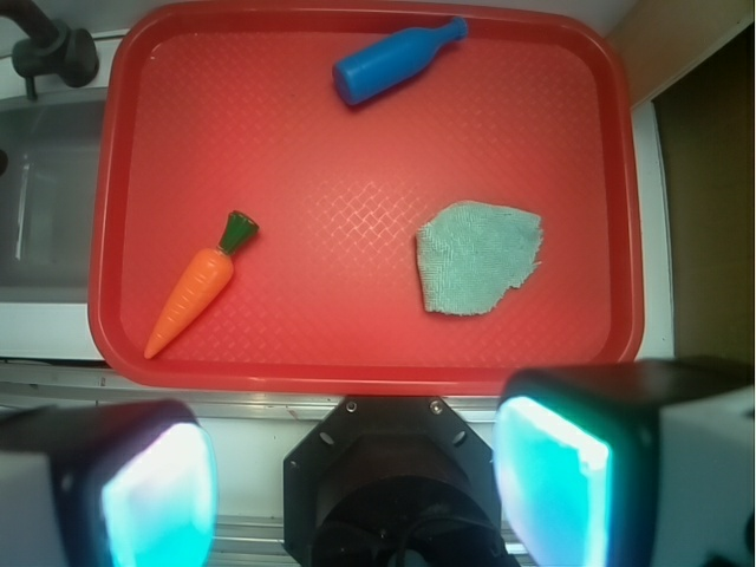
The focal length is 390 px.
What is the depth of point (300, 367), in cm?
29.4
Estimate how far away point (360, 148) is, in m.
0.31
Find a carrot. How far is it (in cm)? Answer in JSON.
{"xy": [194, 293], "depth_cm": 28.6}
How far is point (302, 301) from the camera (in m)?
0.30
